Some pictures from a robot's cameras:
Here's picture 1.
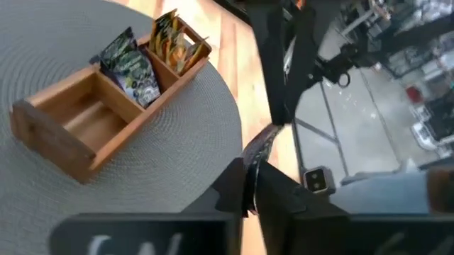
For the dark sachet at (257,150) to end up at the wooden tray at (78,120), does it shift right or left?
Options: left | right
left

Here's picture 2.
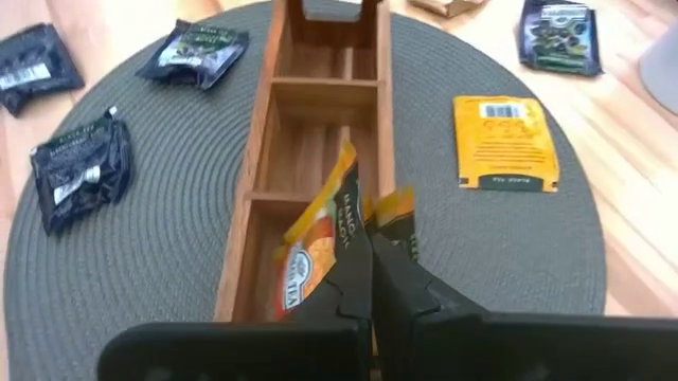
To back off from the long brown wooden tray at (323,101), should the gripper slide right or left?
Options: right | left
right

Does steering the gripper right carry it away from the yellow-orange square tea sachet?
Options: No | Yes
No

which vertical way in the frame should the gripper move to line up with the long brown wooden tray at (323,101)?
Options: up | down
up

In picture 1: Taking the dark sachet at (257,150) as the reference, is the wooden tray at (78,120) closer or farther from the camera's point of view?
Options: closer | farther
farther

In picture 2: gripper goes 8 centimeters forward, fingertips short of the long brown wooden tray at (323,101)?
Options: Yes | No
Yes

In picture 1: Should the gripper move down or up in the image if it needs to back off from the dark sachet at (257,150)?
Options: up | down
down

